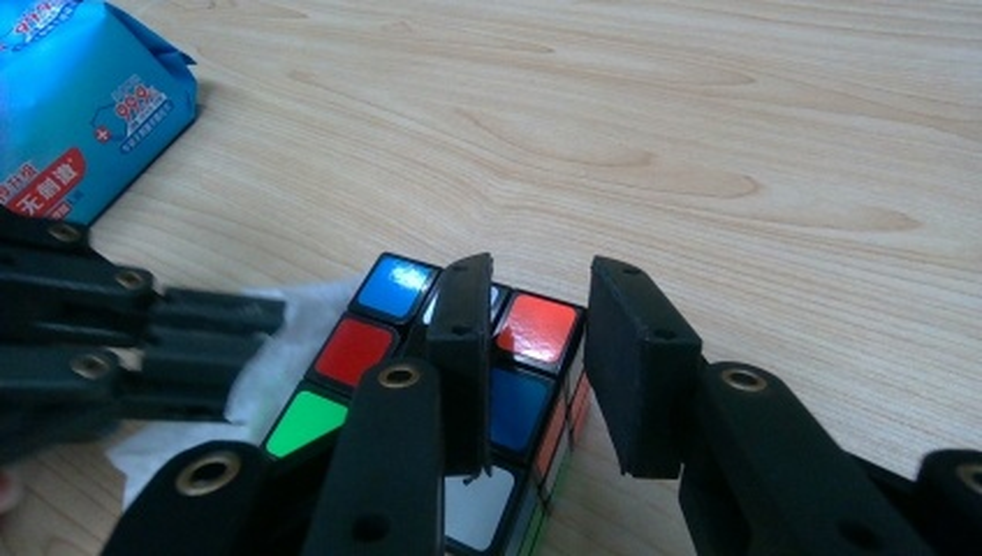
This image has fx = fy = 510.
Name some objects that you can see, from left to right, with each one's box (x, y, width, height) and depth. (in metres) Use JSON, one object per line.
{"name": "blue tissue pack", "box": [0, 0, 197, 225], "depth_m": 0.228}
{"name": "rubik's cube", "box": [264, 253, 327, 301], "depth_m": 0.105}

